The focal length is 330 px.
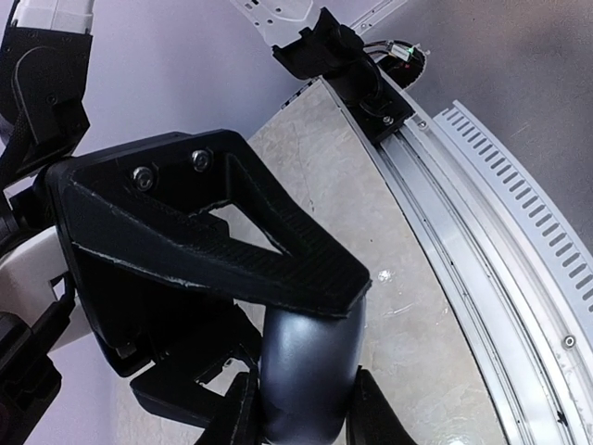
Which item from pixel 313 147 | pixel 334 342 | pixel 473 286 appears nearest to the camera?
pixel 334 342

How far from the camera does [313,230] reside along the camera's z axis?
0.09 m

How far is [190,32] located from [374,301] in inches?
21.09

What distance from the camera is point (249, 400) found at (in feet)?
0.26

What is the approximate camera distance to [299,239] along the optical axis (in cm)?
8.3

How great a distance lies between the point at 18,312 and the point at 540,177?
0.37 meters

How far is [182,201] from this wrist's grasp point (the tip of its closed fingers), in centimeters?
6.8

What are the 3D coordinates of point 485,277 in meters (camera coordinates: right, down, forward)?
(0.161, 0.047, 0.248)

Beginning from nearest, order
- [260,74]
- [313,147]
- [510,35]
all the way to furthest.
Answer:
[510,35] → [313,147] → [260,74]

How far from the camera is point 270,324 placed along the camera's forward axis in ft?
0.26

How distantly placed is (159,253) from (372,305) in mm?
272

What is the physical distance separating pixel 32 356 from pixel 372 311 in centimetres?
28.6

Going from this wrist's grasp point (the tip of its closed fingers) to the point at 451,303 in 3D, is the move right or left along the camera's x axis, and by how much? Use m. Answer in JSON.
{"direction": "right", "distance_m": 0.134}

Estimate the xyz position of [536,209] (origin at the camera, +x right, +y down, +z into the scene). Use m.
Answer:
(0.210, -0.012, 0.235)

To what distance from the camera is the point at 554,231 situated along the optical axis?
0.22 m

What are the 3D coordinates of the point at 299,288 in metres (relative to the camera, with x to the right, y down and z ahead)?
(0.000, 0.014, 0.071)

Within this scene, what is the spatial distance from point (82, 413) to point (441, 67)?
927mm

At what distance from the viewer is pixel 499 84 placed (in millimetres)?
301

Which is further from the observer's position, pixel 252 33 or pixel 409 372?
pixel 252 33

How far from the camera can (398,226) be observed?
0.33 meters

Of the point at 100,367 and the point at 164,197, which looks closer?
the point at 164,197

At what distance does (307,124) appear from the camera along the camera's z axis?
50.8cm

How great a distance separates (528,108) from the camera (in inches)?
10.60

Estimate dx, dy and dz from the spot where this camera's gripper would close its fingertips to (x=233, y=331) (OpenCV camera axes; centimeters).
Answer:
(-3.1, -0.1, 4.9)

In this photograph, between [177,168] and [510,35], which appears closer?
[177,168]

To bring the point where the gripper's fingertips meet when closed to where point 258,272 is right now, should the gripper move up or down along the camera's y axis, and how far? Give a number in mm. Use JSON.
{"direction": "up", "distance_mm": 40}

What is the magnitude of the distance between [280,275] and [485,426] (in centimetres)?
24.5
